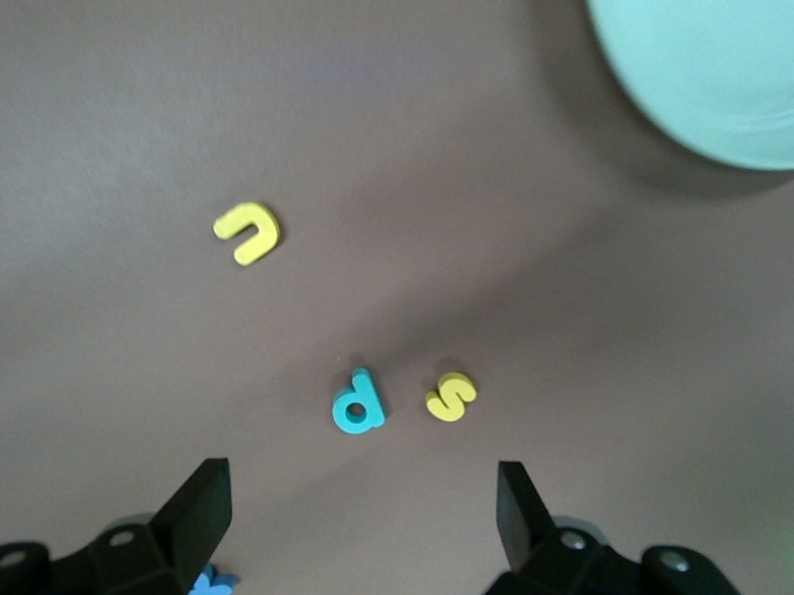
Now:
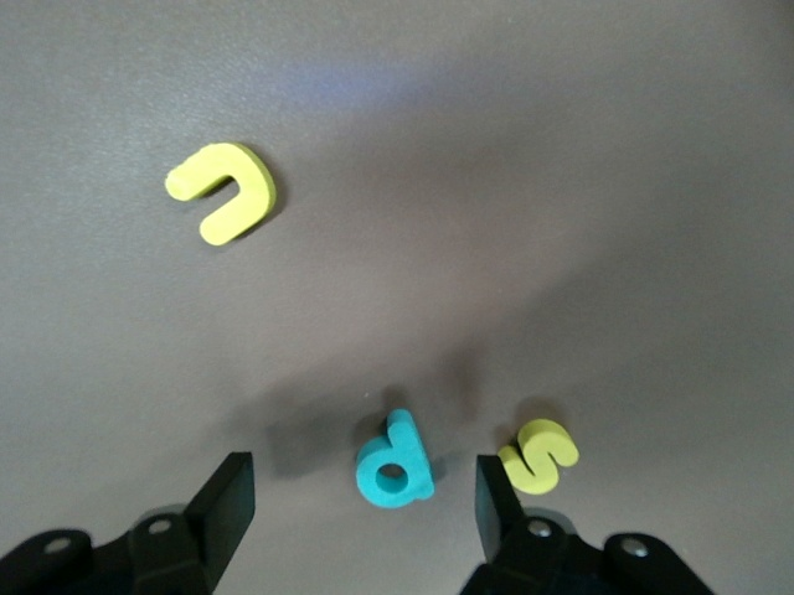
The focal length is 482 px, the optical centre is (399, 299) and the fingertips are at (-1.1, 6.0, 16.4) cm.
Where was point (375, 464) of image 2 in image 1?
[344, 403]
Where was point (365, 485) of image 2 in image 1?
[338, 418]
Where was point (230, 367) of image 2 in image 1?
[248, 342]
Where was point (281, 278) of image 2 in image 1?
[282, 284]
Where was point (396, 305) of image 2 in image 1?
[357, 300]
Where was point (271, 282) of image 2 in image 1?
[276, 286]
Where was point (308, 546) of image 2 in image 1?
[299, 462]
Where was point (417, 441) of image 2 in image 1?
[372, 388]
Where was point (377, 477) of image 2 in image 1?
[346, 412]
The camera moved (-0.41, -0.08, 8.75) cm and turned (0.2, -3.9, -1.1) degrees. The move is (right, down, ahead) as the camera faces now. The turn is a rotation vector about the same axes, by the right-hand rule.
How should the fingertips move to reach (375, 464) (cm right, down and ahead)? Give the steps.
Same point in image 1: (344, 403)
Lens distortion: small
Without the rotation = (344, 403) rotated by (-0.2, 3.9, 1.1) degrees = (375, 403)
Disparity in y = 403 - 464 = -61 px
Pixels from centre = 403 - 299 = 104 px
Depth = (focal length × move down - pixels from centre × move ahead) / disparity = (482 × (-0.08) - 104 × 8.75) / (-61) = (-38.56 - 910) / (-61) = -948.56 / (-61) = 15.6 cm
Right of the camera = (x - centre x) × depth / focal length = (375 - 399) × 15.6 / 482 = -0.8 cm
Down from the camera = (y - centre y) × depth / focal length = (464 - 299) × 15.6 / 482 = 5.3 cm
Offset = (right, down, depth) - fingertips = (-0.8, 5.3, 15.6) - (-1.1, 6.0, 16.4) = (0.3, -0.7, -0.8) cm
If I closed now, would that point be between the fingertips? yes
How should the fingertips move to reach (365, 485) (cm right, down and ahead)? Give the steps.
Same point in image 1: (338, 418)
Lens distortion: small
Without the rotation = (338, 418) rotated by (-0.2, 3.9, 1.1) degrees = (369, 418)
Disparity in y = 418 - 485 = -67 px
Pixels from centre = 418 - 299 = 119 px
Depth = (focal length × move down - pixels from centre × move ahead) / disparity = (482 × (-0.08) - 119 × 8.75) / (-67) = (-38.56 - 1041.25) / (-67) = -1079.81 / (-67) = 16.1 cm
Right of the camera = (x - centre x) × depth / focal length = (365 - 399) × 16.1 / 482 = -1.1 cm
Down from the camera = (y - centre y) × depth / focal length = (485 - 299) × 16.1 / 482 = 6.2 cm
Offset = (right, down, depth) - fingertips = (-1.1, 6.2, 16.1) - (-1.1, 6.0, 16.4) = (0.0, 0.2, -0.3) cm
If I closed now, would that point be between the fingertips? yes
